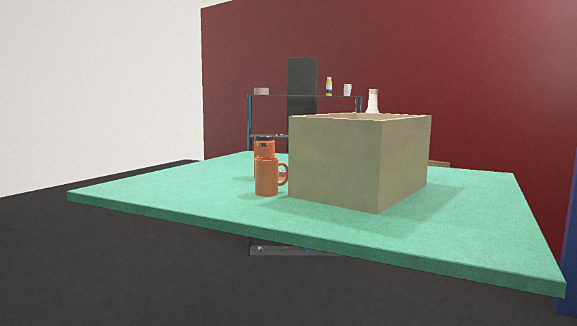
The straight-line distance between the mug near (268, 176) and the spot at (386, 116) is 1.5 feet.
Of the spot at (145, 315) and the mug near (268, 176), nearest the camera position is the mug near (268, 176).
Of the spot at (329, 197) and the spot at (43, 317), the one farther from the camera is the spot at (43, 317).
